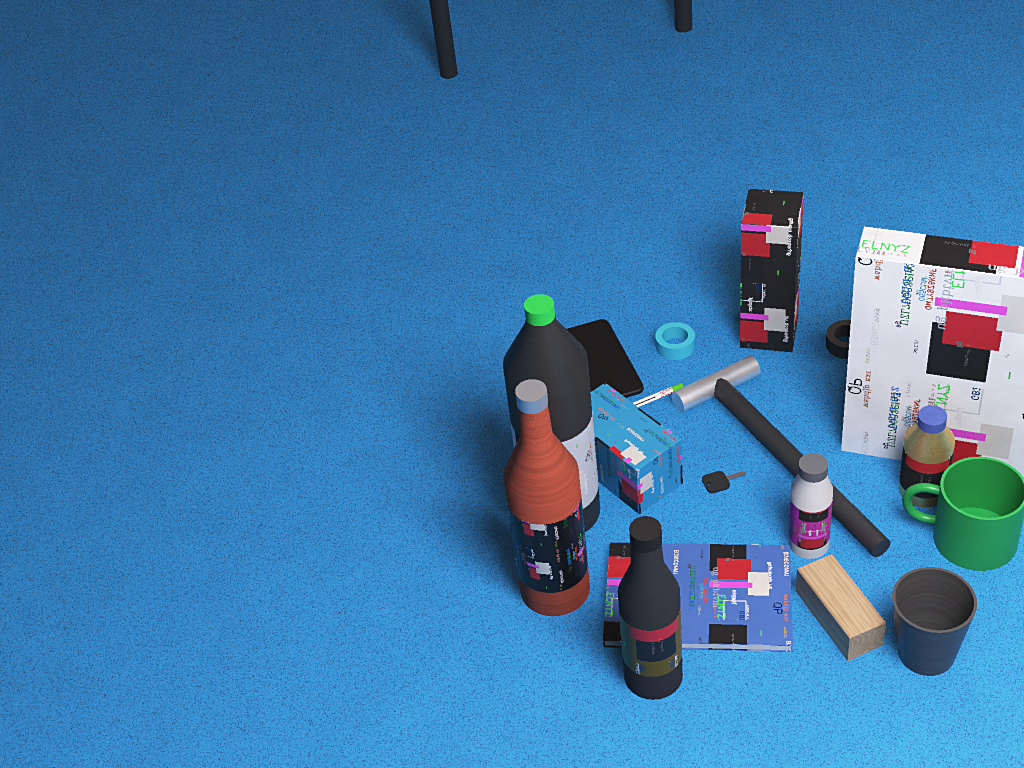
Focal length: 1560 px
Prompt: How far from the camera would you say the box at (x=770, y=269) is?
Response: Around 1.8 m.

Prompt: How far is the mug at (x=979, y=497) from where the picture was taken?
Response: Around 1.7 m.

Prompt: camera to the spot at pixel (x=840, y=334) longer than camera to the spot at pixel (x=799, y=656)?
Response: Yes.

